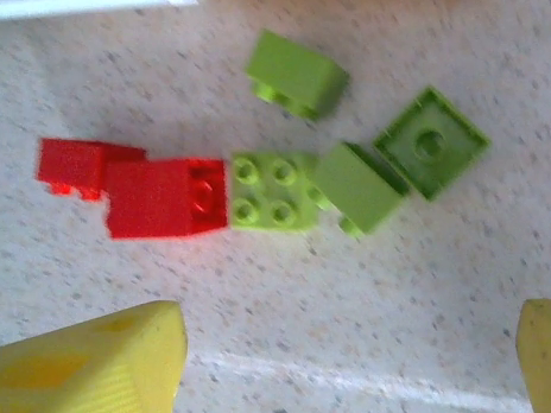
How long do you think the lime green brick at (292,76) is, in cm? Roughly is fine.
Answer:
about 4 cm
